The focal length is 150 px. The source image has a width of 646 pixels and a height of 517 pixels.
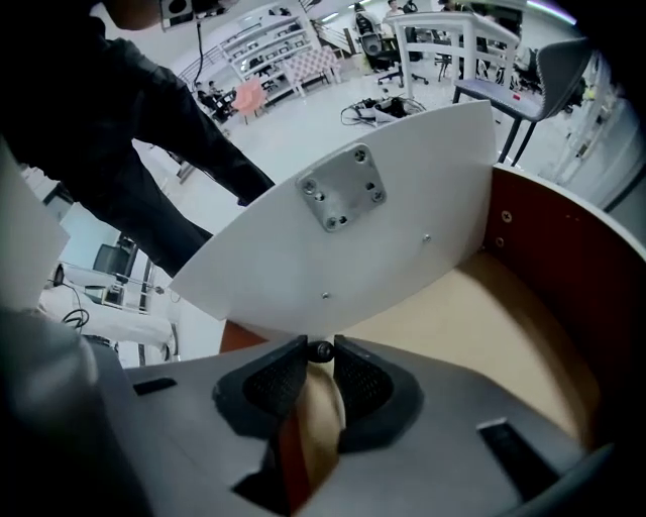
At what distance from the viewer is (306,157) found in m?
1.077

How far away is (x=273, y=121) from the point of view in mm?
1847

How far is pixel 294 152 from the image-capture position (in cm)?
117.4

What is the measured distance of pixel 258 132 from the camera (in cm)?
178.7

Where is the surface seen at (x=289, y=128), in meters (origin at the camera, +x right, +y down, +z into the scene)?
(-0.392, -1.572, 1.463)

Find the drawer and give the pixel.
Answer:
[504, 333]

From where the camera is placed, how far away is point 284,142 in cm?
134.2

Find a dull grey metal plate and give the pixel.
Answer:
(340, 190)

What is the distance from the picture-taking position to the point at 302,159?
3.565 feet

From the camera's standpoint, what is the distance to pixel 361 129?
97.0 centimetres

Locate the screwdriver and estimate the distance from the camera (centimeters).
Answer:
(321, 350), 10.1 centimeters

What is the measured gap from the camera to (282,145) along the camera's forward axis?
4.357 feet

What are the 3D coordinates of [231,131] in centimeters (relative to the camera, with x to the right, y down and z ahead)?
(-140.3, -200.0, 173.7)
